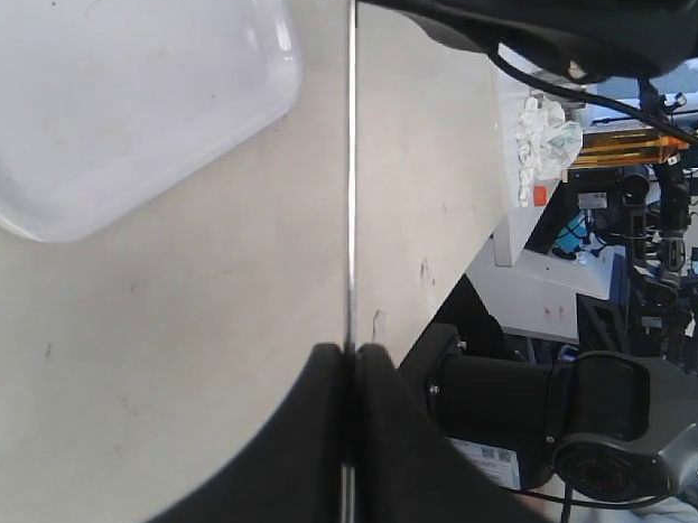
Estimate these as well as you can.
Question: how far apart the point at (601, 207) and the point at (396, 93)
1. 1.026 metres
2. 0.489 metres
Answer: 1

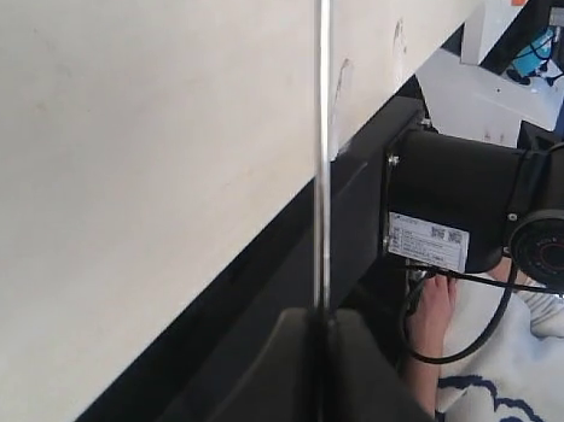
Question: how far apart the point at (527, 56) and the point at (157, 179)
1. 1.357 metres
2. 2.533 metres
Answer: 1

